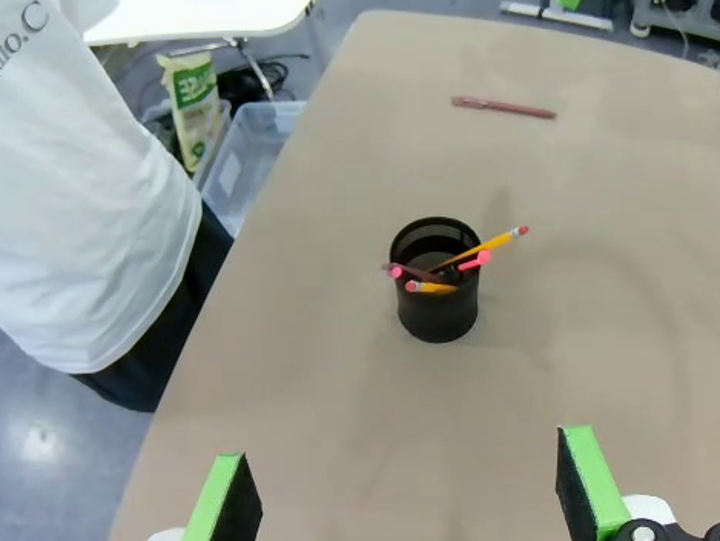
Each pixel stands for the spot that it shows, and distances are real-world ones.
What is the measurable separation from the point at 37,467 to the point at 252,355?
1432mm

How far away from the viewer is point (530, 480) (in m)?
0.464

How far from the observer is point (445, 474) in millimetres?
480

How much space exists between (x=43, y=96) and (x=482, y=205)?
51.4 cm

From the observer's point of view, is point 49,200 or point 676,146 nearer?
point 49,200

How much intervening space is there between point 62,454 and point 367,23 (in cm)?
152.3

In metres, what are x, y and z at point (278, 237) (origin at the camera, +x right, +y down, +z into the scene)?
(-0.095, -0.039, 0.646)

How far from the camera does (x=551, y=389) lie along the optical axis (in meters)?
0.507

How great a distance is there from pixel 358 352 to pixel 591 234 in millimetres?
293

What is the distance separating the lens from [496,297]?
567 mm

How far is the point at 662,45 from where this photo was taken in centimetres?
214.8

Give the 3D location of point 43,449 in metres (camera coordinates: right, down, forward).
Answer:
(-1.037, 0.561, 1.546)

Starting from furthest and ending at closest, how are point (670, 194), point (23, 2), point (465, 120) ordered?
point (465, 120) > point (670, 194) > point (23, 2)

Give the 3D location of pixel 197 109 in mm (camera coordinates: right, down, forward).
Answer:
(-565, -556, 1824)

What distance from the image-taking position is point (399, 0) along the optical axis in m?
2.563

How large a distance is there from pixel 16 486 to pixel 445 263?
68.12 inches

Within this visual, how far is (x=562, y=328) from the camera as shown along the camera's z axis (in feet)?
1.768

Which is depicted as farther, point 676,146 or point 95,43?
point 95,43

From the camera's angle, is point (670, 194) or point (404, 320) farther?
point (670, 194)

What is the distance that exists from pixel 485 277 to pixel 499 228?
0.220ft

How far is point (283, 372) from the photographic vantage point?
556 millimetres

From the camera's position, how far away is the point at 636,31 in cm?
219.4

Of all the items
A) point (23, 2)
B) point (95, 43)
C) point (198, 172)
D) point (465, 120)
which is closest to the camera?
point (23, 2)
